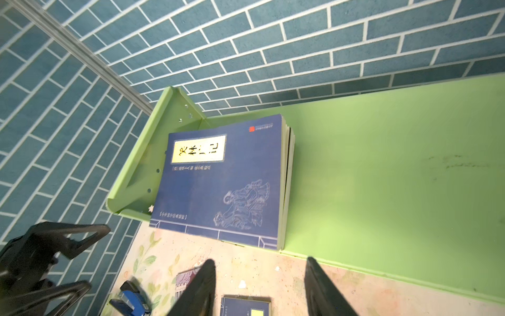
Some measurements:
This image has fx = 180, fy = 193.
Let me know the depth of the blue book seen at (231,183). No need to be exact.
Somewhere near 21 centimetres.
